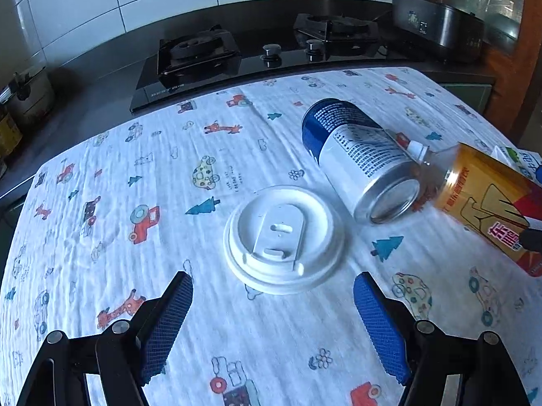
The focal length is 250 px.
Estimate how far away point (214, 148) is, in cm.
27.3
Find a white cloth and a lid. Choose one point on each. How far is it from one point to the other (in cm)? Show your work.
White cloth: pixel (304, 350), depth ≈ 14.1 cm
Lid: pixel (283, 238), depth ≈ 17.4 cm
Gap across the image ≈ 6.9 cm
Depth gap = 17.4 − 14.1 = 3.3 cm
Distance = √(gap across the image² + depth gap²) = √(6.9² + 3.3²) = 7.6 cm
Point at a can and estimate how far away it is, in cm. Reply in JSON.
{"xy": [370, 172], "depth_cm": 15.4}
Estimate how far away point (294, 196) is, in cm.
19.7
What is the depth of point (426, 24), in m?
0.492
